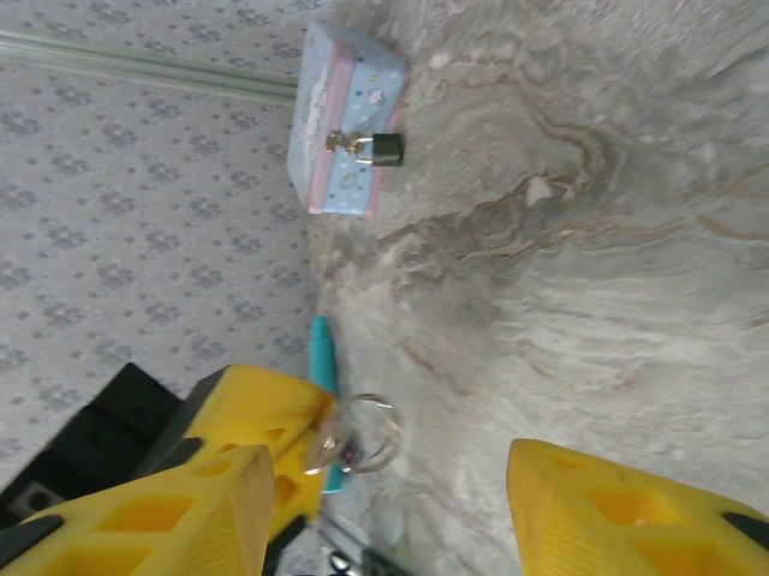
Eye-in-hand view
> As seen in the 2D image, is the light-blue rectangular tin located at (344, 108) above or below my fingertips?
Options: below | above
above
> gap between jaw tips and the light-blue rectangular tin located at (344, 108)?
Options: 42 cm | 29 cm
42 cm
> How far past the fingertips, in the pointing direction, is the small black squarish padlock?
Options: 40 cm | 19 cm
40 cm
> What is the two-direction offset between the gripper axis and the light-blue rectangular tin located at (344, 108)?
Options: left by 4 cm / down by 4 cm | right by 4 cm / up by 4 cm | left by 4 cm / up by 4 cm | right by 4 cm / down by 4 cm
left by 4 cm / up by 4 cm
